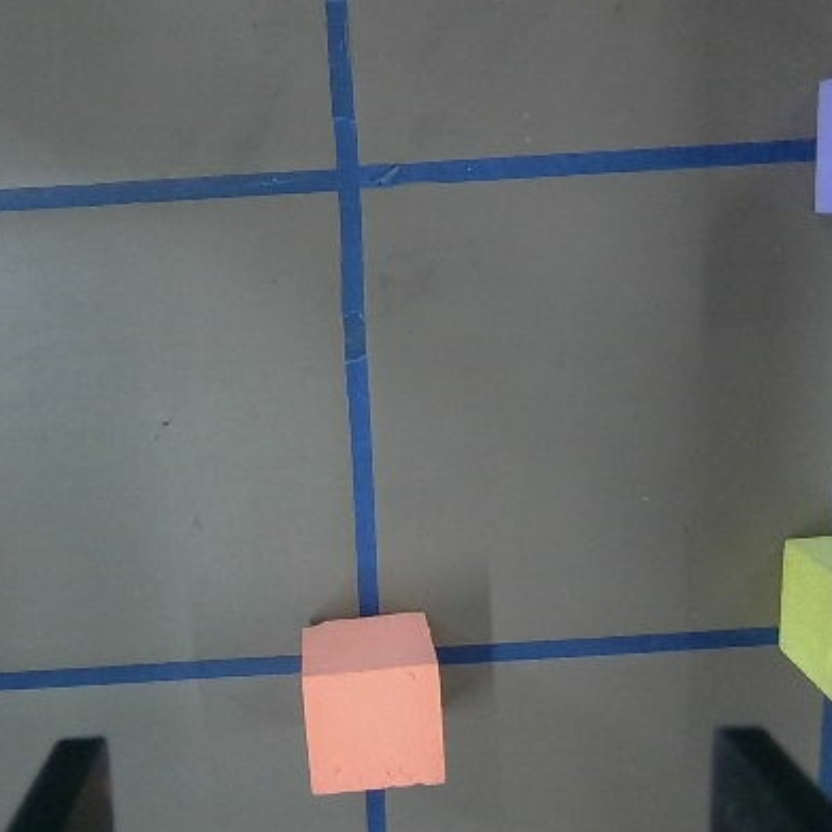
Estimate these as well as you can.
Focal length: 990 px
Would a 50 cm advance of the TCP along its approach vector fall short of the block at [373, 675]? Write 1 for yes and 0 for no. 0
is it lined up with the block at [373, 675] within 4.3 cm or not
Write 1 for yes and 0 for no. 0
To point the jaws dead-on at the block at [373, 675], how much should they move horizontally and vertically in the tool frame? right: 0.5 cm, then down: 9.3 cm
